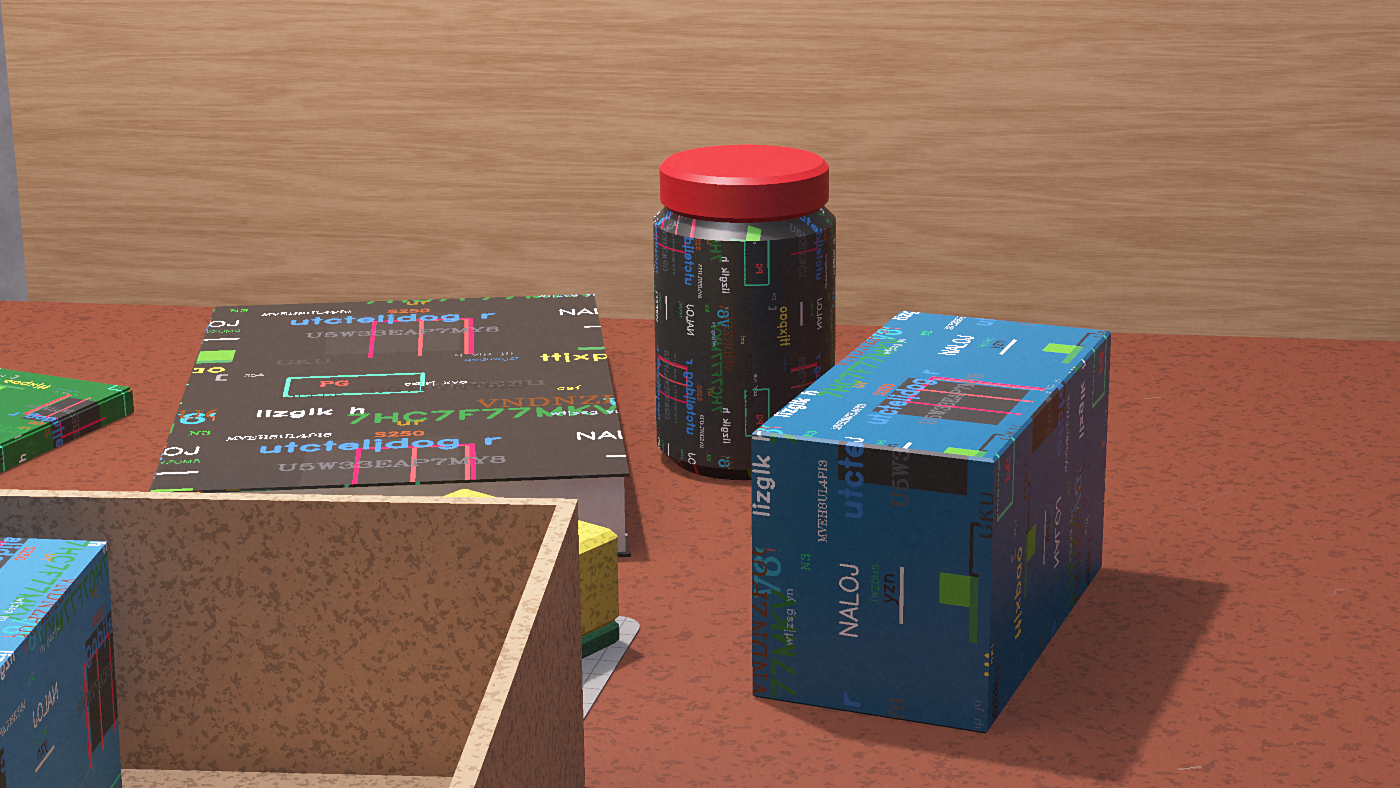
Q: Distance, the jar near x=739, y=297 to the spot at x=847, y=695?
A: 7.5in
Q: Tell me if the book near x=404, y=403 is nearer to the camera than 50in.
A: yes
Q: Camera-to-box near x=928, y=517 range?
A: 25.0in
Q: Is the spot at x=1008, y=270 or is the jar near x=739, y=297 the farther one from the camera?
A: the spot at x=1008, y=270
